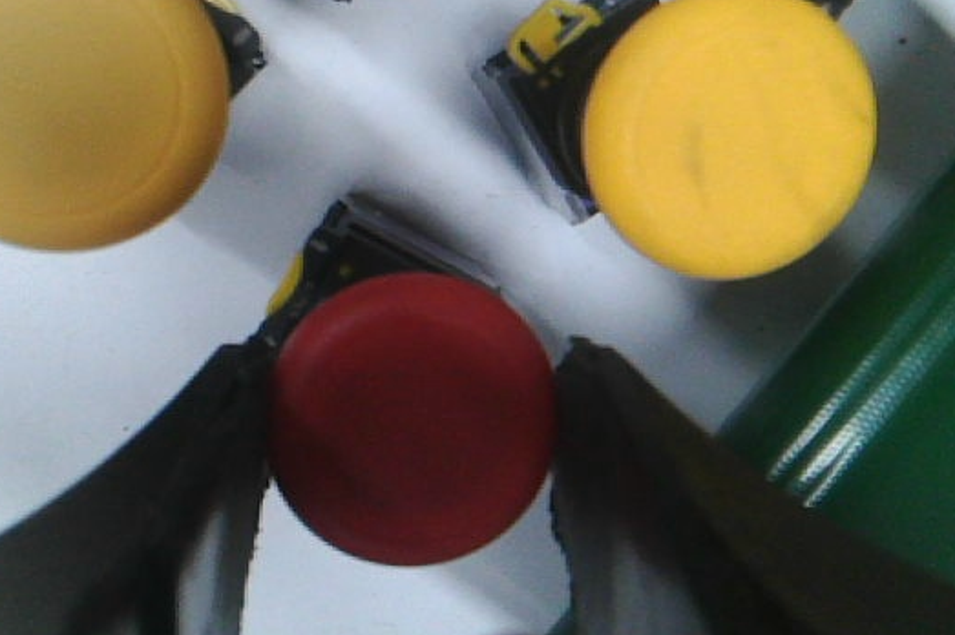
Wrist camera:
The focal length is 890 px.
**Question:** Tell me the width of the red button at x=408, y=415 in the real world. Don't guess: give None if it isn't shown.
**Answer:** From the image, the width of the red button at x=408, y=415 is estimated at 3.8cm.

